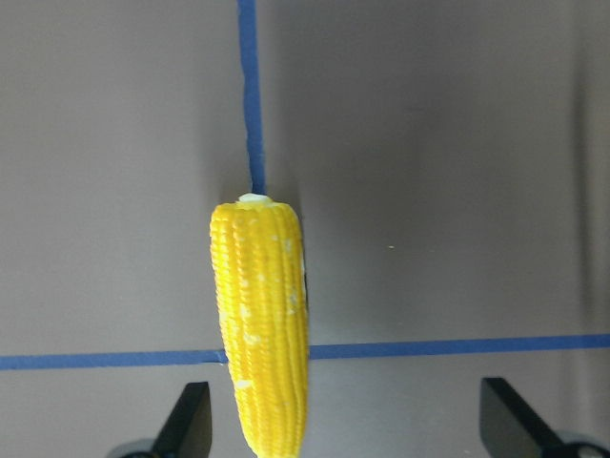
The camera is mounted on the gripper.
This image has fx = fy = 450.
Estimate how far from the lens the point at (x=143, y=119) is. 27.3 cm
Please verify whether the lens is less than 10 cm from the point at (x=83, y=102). no
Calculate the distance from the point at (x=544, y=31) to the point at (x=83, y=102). 27.9 cm
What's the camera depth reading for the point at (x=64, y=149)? 27.7 cm
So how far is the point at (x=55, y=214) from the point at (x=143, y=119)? 8.6 cm
